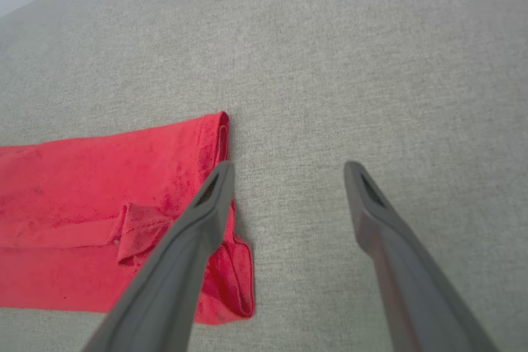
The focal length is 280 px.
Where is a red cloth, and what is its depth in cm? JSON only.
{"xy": [51, 214], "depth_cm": 20.7}
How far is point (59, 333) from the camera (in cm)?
19.7
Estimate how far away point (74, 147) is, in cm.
21.1
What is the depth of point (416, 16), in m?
0.195
